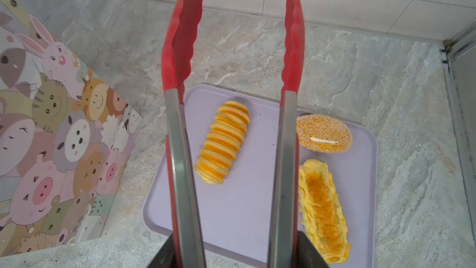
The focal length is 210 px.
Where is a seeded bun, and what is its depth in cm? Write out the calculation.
Pixel: (324, 135)
Endpoints: (324, 115), (324, 152)
Span in the image = 152 − 115 = 37 px
Physical span ≈ 6.0 cm
Distance = focal length × physical span ÷ span in the image = 210 × 6.0 ÷ 37 = 34.1 cm
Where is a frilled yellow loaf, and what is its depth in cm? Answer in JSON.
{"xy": [324, 221], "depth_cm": 32.3}
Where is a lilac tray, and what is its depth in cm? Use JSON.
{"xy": [235, 203], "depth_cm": 37.2}
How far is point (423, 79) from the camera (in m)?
0.460
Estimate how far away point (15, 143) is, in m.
0.198
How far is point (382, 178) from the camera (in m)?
0.389
